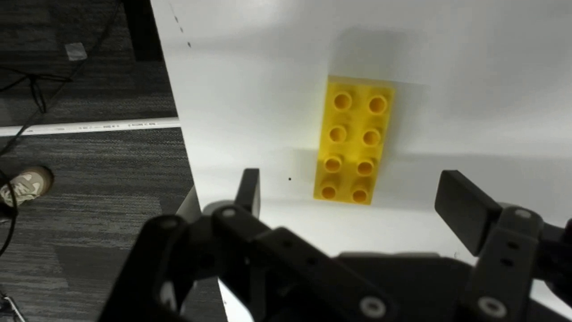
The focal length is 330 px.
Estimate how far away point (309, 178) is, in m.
0.20
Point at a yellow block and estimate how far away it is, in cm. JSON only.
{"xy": [358, 97], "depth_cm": 15.6}
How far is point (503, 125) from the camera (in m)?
0.17
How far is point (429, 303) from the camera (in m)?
0.08
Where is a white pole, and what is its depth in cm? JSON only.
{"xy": [167, 122], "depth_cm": 106.8}
